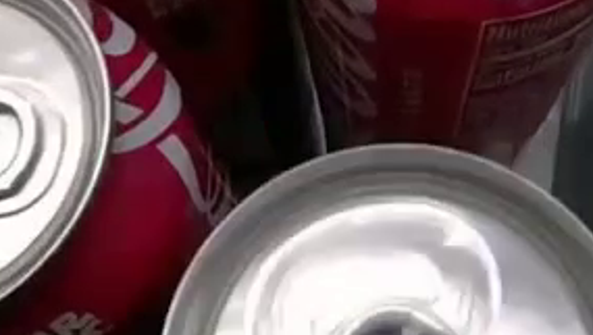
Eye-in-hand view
- distant one of the point at [215, 55], the point at [30, 248]: point at [215, 55]
- distant one of the point at [425, 11], the point at [435, 279]: point at [425, 11]
- the point at [17, 327] distance from viewpoint (meters): 0.09
- the point at [50, 132] distance to camera (meters): 0.08
